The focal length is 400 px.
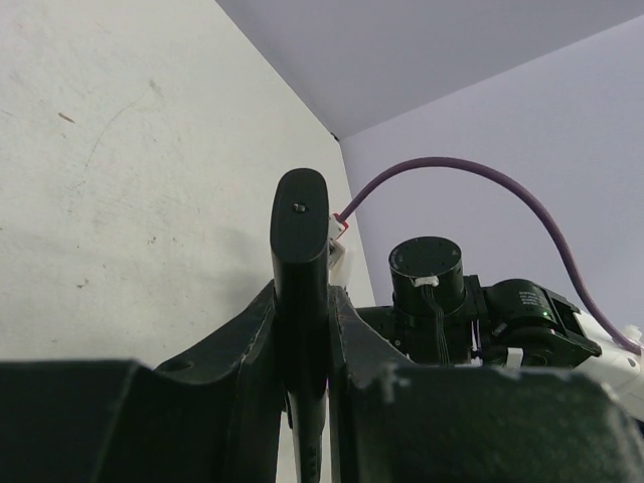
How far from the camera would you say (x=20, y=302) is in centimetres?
23.2

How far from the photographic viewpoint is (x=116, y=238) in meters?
0.31

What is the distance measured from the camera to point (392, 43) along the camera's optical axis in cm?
79.0

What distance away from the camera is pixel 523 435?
30mm

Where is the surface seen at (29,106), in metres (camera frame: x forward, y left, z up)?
(0.274, 0.203, 0.098)

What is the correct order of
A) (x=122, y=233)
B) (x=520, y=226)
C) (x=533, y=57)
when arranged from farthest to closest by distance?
(x=533, y=57)
(x=520, y=226)
(x=122, y=233)

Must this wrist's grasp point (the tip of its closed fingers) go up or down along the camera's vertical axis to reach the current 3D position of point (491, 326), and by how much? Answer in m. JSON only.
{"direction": "down", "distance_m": 0.048}

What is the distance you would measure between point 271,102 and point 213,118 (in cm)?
21.9

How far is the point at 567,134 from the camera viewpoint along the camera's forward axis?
833mm

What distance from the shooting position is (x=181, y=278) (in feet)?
1.18

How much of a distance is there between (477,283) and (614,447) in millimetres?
312

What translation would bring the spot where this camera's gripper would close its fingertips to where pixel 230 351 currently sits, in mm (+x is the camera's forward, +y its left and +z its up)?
(-67, 14, -5)

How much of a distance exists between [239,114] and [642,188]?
0.76 metres

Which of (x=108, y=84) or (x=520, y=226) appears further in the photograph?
(x=520, y=226)

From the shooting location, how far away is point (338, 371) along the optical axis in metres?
0.07

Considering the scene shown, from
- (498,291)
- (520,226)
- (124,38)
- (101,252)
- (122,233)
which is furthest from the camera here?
(520,226)

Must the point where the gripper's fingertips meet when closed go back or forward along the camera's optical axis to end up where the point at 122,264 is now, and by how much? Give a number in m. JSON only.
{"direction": "forward", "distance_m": 0.157}

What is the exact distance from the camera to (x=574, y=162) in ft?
2.67

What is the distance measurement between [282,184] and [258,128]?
1.767 feet

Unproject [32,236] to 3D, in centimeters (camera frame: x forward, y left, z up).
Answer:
(24.9, 18.3, 0.6)

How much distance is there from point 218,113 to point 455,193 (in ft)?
1.96

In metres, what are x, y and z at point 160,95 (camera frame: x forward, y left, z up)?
(0.411, 0.167, 0.158)

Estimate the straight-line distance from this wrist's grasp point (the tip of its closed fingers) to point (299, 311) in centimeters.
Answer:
5.3

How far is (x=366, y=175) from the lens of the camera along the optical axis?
3.343 feet

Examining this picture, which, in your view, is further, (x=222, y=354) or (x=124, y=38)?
(x=124, y=38)

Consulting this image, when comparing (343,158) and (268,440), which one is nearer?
(268,440)

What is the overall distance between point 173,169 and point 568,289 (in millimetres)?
748
